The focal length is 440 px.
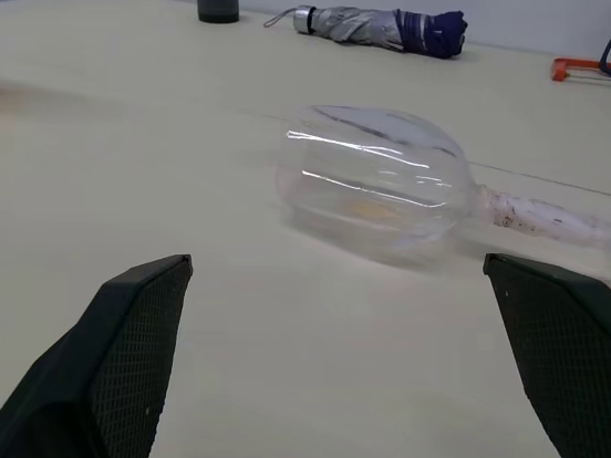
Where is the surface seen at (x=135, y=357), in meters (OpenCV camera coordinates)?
(-0.027, 0.021, 0.069)

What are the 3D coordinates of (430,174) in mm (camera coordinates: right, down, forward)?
(59, -26, 210)

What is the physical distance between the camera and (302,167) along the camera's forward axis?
23.6cm

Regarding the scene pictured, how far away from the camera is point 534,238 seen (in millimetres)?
252

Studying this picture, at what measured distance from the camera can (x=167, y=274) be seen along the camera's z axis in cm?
8.6

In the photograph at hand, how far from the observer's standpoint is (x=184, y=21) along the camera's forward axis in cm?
65.5

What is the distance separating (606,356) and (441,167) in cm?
15.3

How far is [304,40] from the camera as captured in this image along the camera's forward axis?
598 millimetres

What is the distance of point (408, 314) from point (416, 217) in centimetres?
4.7

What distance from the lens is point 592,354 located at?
0.225 ft

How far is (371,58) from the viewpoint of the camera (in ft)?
1.804

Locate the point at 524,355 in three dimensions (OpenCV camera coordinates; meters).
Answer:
(0.044, 0.025, 0.088)

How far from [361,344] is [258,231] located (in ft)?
0.303

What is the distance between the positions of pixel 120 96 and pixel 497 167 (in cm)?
33.2

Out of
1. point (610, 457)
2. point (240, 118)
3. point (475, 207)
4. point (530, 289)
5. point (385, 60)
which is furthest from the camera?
point (385, 60)

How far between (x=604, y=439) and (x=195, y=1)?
86.2cm

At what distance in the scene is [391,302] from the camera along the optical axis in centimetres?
20.9

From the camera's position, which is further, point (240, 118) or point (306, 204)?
point (240, 118)

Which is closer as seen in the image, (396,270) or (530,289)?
(530,289)

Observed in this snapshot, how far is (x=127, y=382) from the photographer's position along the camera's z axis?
2.61 inches

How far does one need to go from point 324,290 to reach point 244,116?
21.7 cm

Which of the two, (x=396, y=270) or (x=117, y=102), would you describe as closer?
(x=396, y=270)

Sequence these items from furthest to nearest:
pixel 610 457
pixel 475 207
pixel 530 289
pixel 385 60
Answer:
pixel 385 60 → pixel 475 207 → pixel 530 289 → pixel 610 457
